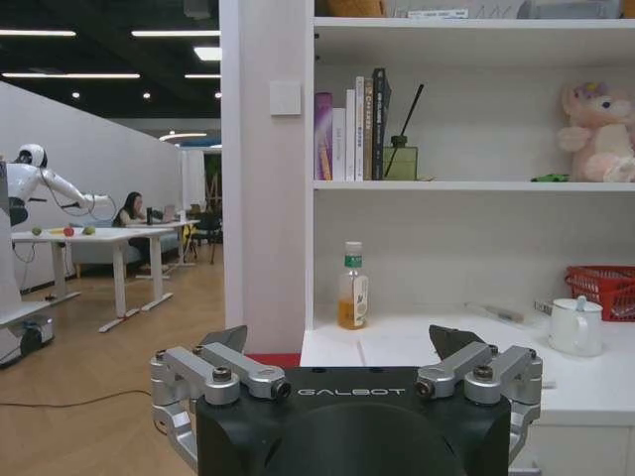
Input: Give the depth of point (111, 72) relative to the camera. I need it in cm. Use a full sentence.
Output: From the lens, point (111, 72) is about 584.4 centimeters away.
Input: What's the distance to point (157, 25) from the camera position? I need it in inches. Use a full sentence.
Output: In this image, the depth of point (157, 25) is roughly 207.6 inches.
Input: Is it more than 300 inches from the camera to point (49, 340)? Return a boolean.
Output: false
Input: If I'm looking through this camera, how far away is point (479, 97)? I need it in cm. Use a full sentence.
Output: From the lens, point (479, 97) is about 108.0 centimeters away.
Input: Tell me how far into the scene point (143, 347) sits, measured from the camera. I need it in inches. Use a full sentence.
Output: Looking through the camera, point (143, 347) is about 109.4 inches away.
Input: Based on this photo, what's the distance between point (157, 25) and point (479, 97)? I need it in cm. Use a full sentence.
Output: The direct distance between point (157, 25) and point (479, 97) works out to 557.3 centimeters.
